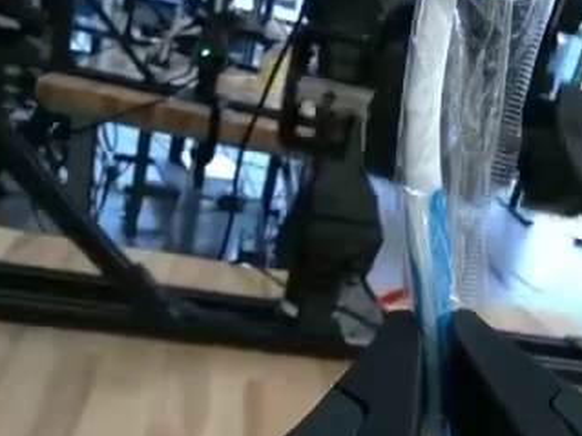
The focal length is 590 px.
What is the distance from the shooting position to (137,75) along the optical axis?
63.73 inches

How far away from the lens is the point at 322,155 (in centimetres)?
50.0

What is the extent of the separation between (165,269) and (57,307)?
135mm

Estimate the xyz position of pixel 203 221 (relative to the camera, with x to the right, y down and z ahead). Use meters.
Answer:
(-0.364, 0.018, 2.662)

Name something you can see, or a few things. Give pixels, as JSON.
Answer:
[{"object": "blue-and-white wrapped toothbrush", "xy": [435, 192]}]

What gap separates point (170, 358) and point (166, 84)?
115.9 cm

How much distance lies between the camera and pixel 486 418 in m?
0.071

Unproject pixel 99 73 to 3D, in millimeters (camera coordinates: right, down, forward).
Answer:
(-462, -354, 1572)

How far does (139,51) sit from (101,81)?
0.233 m

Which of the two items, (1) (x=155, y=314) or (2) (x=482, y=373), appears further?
(1) (x=155, y=314)

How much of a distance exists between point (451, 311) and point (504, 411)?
0.113ft

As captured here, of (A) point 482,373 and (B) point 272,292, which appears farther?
(B) point 272,292

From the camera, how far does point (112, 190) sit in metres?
2.704

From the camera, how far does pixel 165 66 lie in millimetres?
1689

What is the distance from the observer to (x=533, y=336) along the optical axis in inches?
25.38

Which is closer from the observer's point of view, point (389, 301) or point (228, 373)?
point (228, 373)

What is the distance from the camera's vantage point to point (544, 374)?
0.240 ft

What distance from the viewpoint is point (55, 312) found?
1.761 ft
